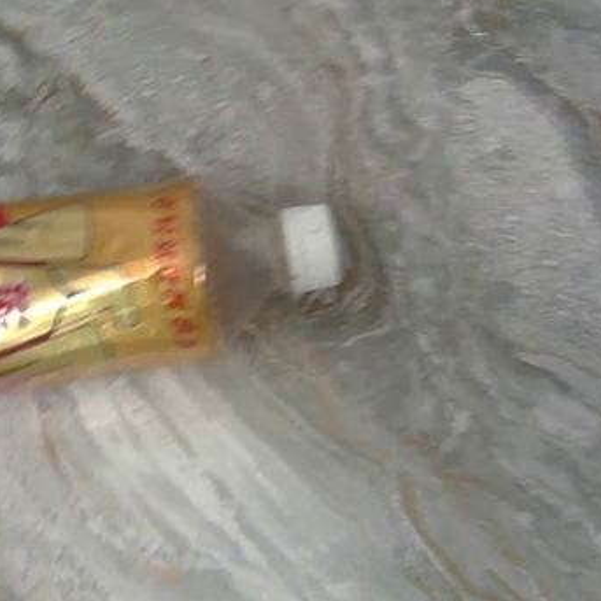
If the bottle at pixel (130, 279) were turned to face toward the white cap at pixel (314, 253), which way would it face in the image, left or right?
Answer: Right.
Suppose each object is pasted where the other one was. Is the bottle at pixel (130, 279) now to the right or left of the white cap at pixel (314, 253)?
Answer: Right.
